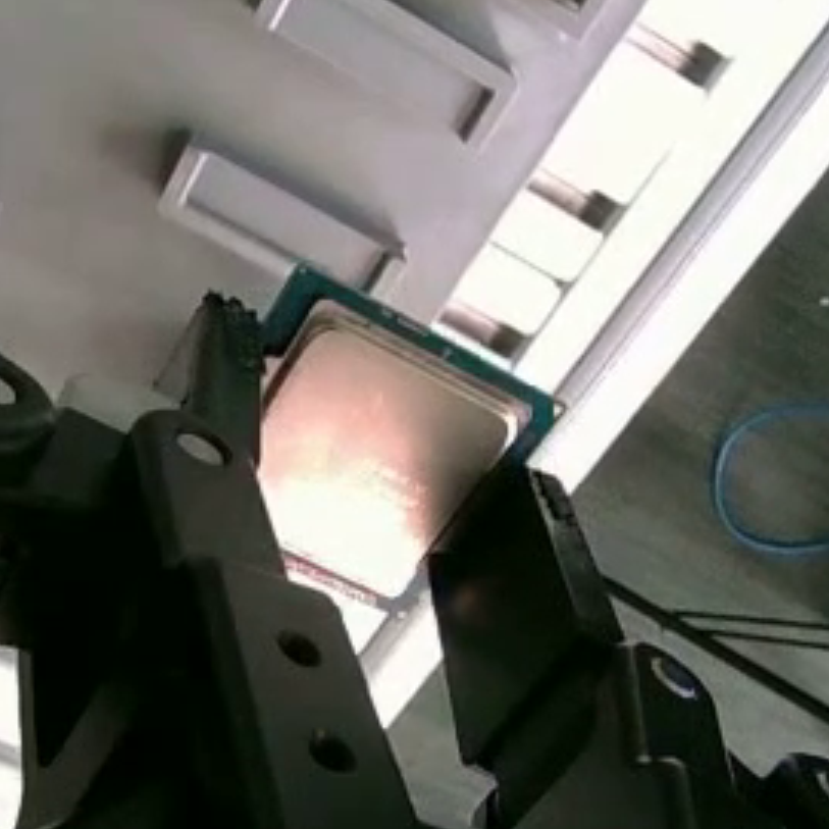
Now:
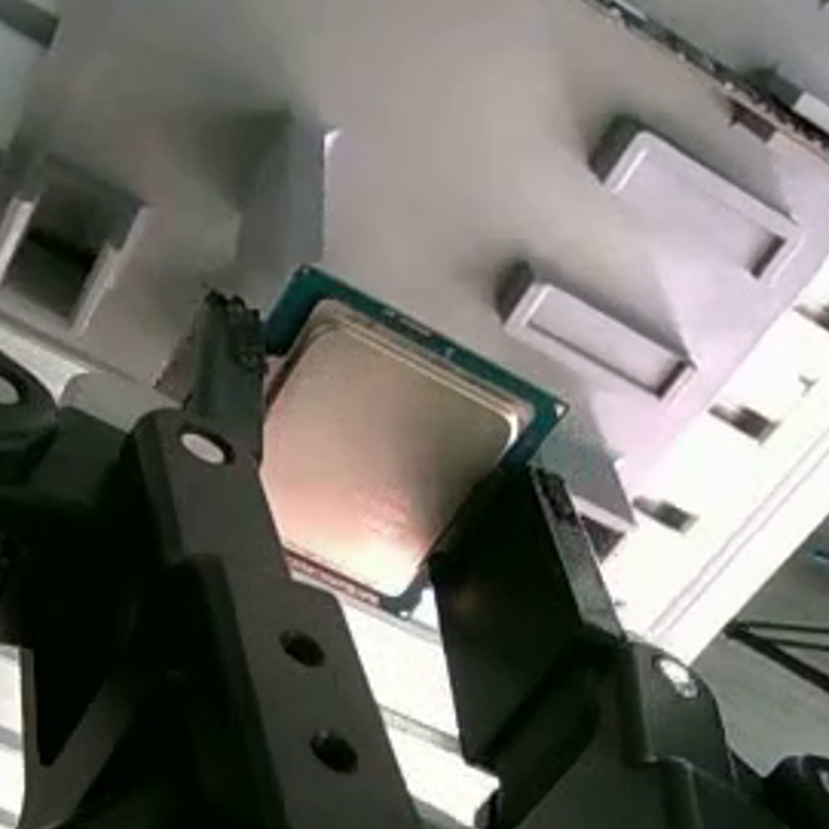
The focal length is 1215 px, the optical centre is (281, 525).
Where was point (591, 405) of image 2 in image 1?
hidden
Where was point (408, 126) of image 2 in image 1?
out of view
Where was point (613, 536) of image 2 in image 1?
hidden
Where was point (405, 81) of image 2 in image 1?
out of view
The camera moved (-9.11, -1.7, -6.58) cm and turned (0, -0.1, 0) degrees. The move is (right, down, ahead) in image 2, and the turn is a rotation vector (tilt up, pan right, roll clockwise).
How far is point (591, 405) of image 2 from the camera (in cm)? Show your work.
In image 1: hidden, so can't triangulate
Estimated depth ≈ 37.1 cm
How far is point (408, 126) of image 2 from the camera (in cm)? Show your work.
In image 1: out of view, so can't triangulate
Estimated depth ≈ 32.7 cm
